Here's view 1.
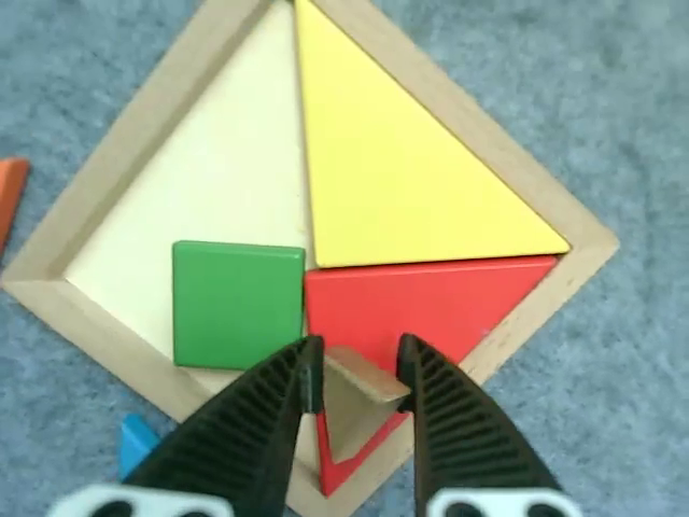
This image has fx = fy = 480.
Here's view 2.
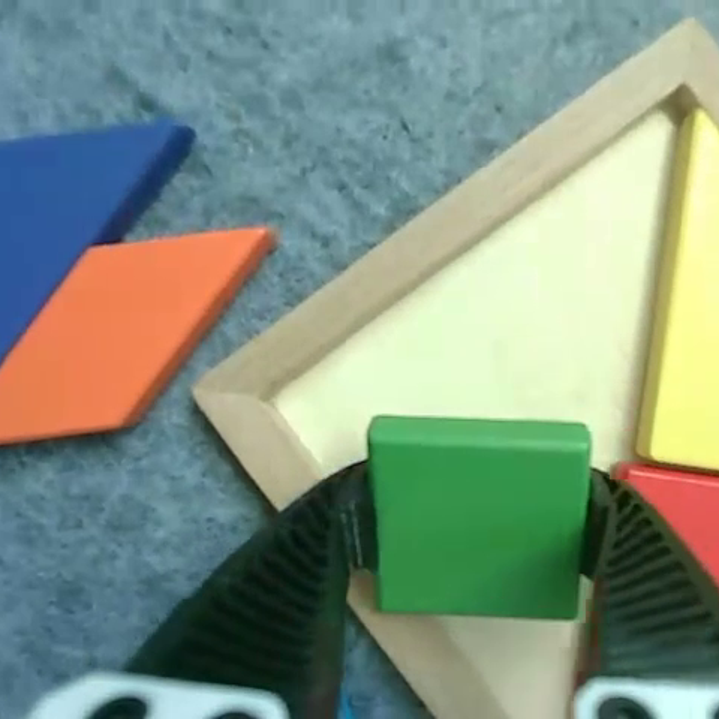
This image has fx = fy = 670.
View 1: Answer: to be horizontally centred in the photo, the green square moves right.
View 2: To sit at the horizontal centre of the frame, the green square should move left.
